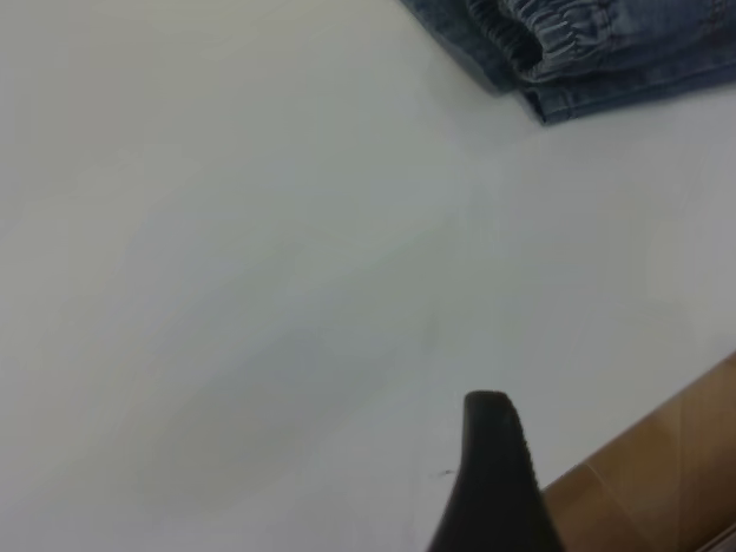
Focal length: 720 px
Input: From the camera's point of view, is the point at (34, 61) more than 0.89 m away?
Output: Nope.
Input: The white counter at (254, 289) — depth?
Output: 0.448 m.
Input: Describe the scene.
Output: A mostly empty white surface fills the view, with bunched blue denim at the top right. A dark, blurry gripper finger reaches in from the bottom, and a brown area shows past the surface's edge at the lower right.
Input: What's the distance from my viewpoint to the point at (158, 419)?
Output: 0.421 m.
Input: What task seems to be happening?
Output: Probably handling or folding denim clothing
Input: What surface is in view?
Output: It is a plain, smooth white surface, like a tabletop.
